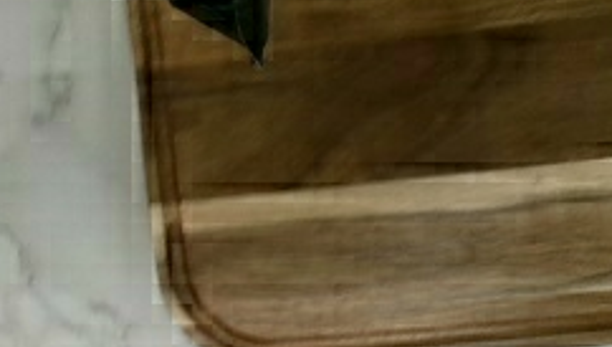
Point (147,211) lies at roughly 402 millimeters from the camera.
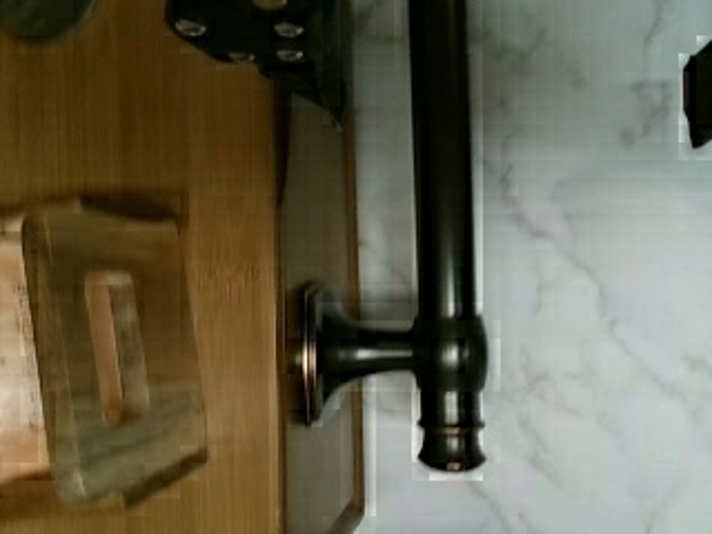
Point (374,170) lies at roughly 328 millimeters from the camera.
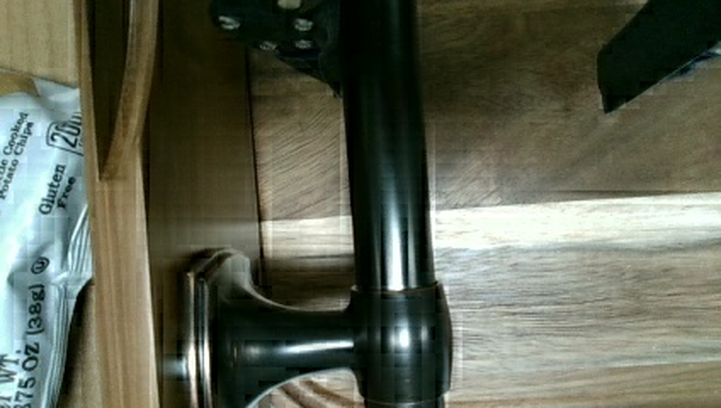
Point (584,26) lies at roughly 198 millimeters from the camera.
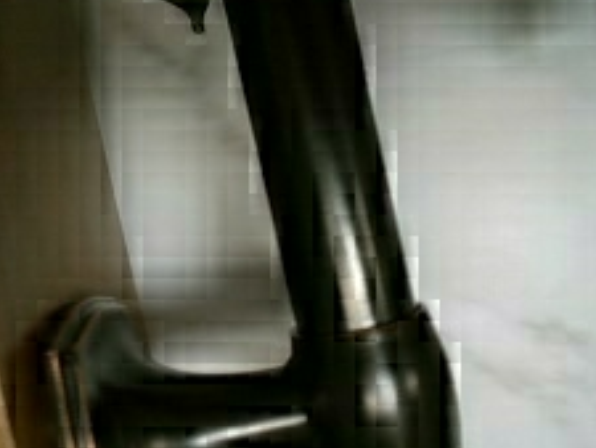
Point (515,287) lies at roughly 220 millimeters from the camera.
